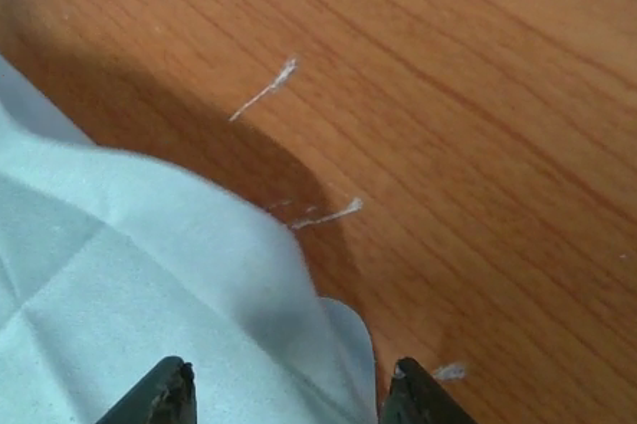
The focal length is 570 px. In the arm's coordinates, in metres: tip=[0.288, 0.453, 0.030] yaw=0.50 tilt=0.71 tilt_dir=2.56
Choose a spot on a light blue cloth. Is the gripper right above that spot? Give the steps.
Light blue cloth: pixel (32, 262)
Where the gripper would land: (313, 366)
Offset right in the picture ≈ -0.076 m
Offset up in the picture ≈ 0.020 m
Picture right, in the arm's axes = (cos(yaw), sin(yaw)) = (cos(0.50), sin(0.50)) = (0.878, 0.479)
Picture up, in the arm's axes = (-sin(yaw), cos(yaw)) = (-0.479, 0.878)
Move = offset right × picture right + offset up × picture up = -0.076 × (0.878, 0.479) + 0.020 × (-0.479, 0.878) = (-0.076, -0.019) m
Goal = tip + move = (0.288, 0.453) + (-0.076, -0.019) = (0.212, 0.434) m
Length of the move = √((-0.076)² + (-0.019)²) = 0.078 m
Lined up (within 0.02 m)? 0.078 ≥ 0.02, so no
